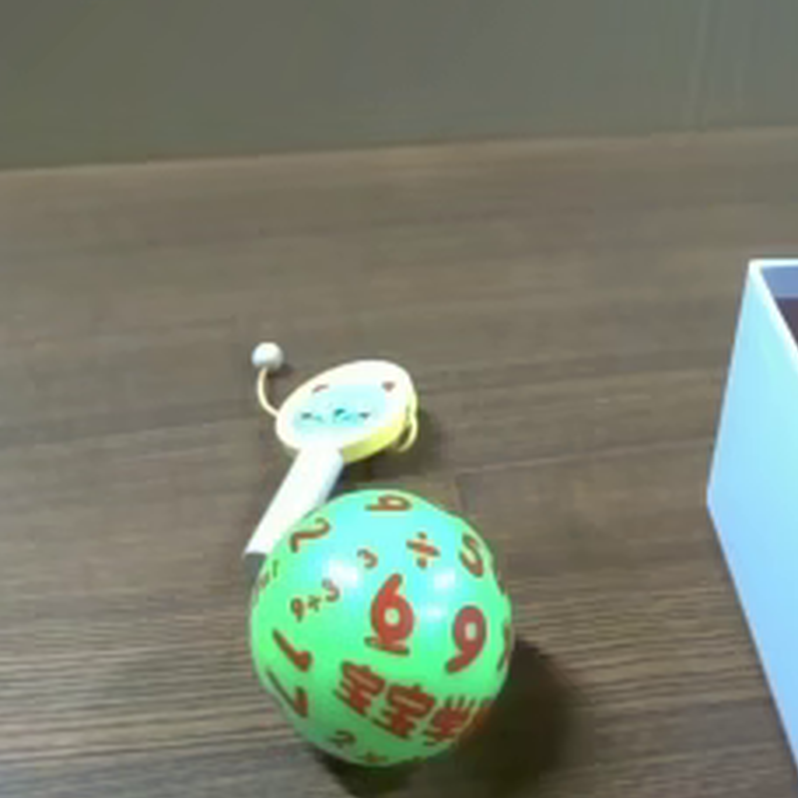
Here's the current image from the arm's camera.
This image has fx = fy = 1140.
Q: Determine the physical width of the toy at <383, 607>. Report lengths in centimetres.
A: 6 cm
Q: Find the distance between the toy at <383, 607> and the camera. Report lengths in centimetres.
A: 26 cm
